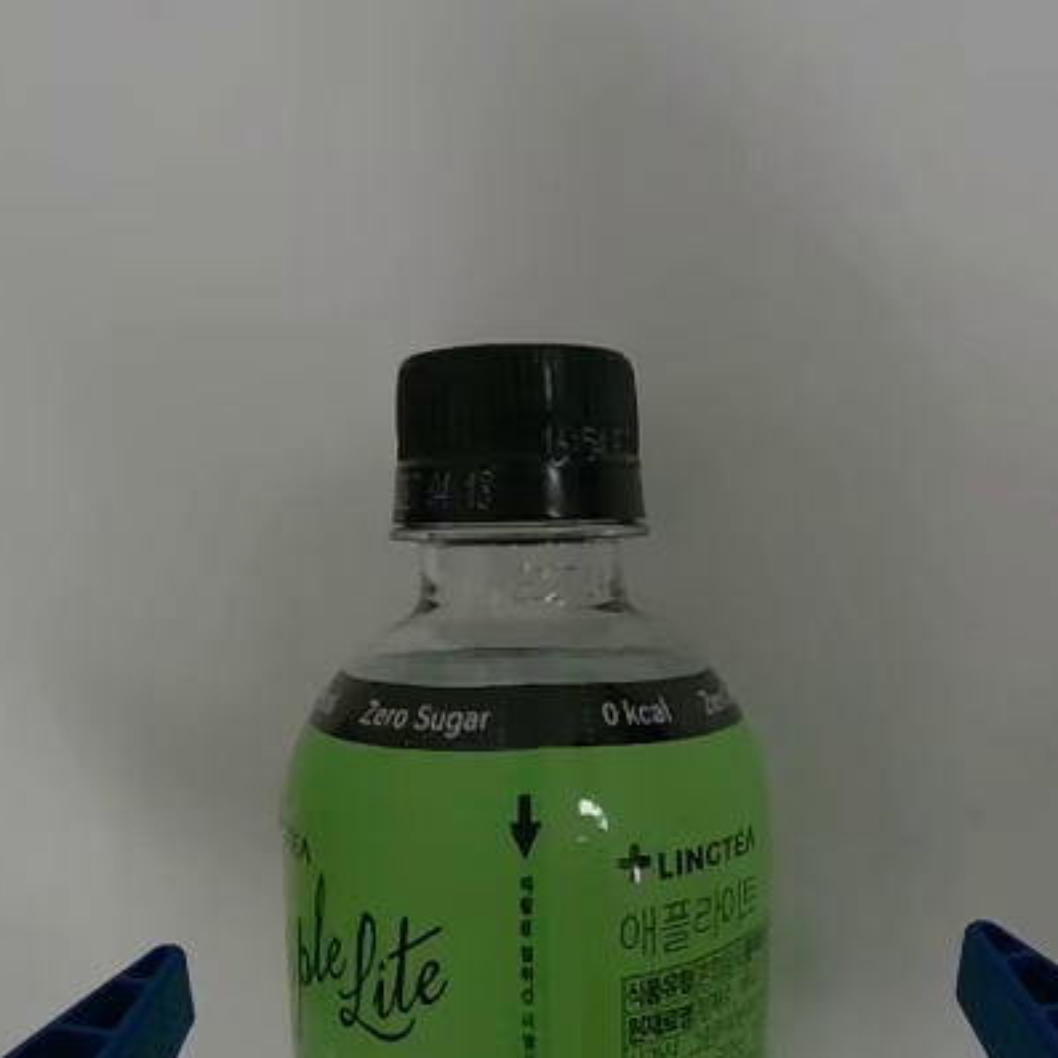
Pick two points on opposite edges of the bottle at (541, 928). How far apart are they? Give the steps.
Actual size ≈ 5.8 cm
Edges: (289, 928), (768, 928)
Size in the image = 768 - 289 = 479 px
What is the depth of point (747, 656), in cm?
16.1
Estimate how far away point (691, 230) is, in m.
0.154
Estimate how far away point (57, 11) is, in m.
0.174
